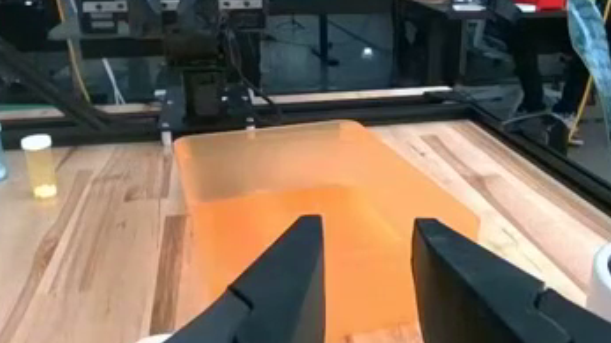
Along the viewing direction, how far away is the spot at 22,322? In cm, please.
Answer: Around 40.1 centimetres.
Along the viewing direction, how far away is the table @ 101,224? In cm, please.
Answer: Around 53.2 centimetres.
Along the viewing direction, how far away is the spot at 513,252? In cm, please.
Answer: Around 47.1 centimetres.
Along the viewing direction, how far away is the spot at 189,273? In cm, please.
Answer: Around 45.5 centimetres.
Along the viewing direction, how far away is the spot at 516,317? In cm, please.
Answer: Around 6.7 centimetres.
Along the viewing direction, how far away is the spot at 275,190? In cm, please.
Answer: Around 58.1 centimetres.
